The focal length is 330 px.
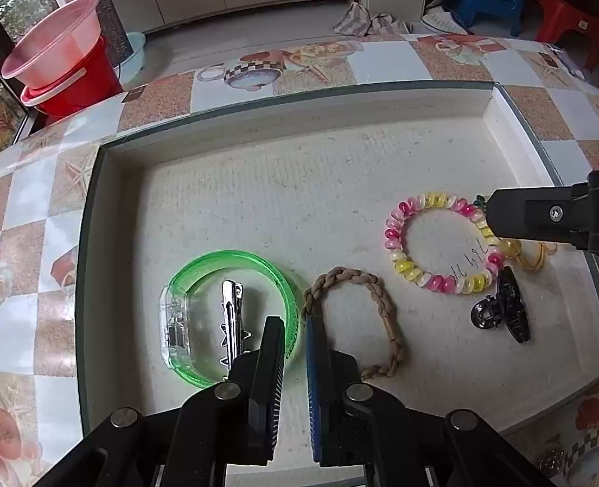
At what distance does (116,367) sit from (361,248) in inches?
6.19

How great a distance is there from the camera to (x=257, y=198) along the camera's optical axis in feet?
0.67

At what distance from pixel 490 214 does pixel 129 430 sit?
0.464ft

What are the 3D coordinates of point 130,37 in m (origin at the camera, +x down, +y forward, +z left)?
(-0.887, 1.108, 0.727)

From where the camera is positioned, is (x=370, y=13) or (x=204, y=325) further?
(x=370, y=13)

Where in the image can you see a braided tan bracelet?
(380, 304)

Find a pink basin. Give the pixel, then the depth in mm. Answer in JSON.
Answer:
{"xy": [65, 59], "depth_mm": 686}

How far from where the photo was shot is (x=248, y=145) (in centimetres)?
22.2

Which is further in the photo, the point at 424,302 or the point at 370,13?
the point at 370,13

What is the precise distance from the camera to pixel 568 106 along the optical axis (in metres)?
0.23

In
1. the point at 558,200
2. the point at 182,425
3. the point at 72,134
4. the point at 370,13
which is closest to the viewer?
the point at 182,425

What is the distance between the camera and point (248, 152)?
0.719 ft

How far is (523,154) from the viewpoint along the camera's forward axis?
18.8 centimetres

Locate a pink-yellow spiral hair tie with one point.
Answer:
[440, 241]

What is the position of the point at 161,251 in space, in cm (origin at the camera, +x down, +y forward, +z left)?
(0.5, 19.4, 8.5)

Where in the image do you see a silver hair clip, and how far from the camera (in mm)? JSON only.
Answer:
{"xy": [231, 320], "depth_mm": 165}

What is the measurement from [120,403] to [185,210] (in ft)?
0.41

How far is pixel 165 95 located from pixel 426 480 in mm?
295

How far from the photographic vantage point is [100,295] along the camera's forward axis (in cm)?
17.0

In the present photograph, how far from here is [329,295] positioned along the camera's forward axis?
0.18 meters

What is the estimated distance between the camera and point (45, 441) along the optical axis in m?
0.15

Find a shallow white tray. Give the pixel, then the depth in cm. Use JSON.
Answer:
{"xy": [293, 130], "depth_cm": 21.9}
